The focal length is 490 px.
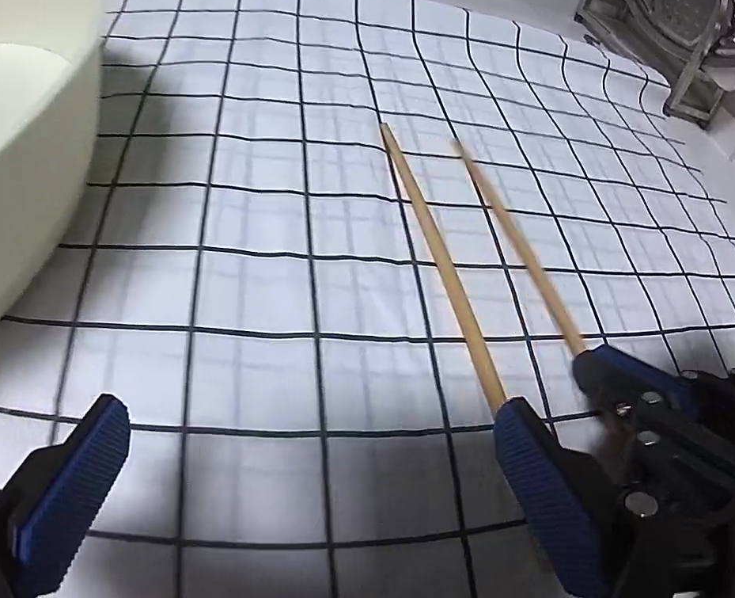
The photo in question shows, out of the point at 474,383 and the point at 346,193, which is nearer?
the point at 474,383

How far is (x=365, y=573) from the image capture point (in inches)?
5.49

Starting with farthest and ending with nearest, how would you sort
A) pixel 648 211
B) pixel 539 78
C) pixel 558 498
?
1. pixel 539 78
2. pixel 648 211
3. pixel 558 498

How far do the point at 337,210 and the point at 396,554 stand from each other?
152 mm

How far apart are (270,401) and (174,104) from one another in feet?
0.61

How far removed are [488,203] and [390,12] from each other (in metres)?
0.21

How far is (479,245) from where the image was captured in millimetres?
235

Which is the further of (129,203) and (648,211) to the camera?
(648,211)

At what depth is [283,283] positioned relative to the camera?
0.20 m

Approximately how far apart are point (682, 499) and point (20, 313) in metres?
0.24

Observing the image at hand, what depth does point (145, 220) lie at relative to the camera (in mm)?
197

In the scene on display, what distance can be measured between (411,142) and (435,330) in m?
0.12

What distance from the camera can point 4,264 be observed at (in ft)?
0.43

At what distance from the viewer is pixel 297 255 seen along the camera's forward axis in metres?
0.21

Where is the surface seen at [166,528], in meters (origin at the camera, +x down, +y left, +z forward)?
(0.073, 0.061, 0.131)

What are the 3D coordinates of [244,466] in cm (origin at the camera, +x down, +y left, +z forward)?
(5.6, 4.0, 15.0)

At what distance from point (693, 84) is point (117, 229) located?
0.58m

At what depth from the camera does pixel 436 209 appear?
0.24 m

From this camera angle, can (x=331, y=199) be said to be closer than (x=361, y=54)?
Yes

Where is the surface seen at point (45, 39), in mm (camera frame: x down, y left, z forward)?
(-156, 192, 215)

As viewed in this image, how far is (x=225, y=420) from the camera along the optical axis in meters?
0.16

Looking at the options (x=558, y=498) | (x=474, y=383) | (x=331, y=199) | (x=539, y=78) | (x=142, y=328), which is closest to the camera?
(x=558, y=498)

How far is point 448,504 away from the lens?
159mm
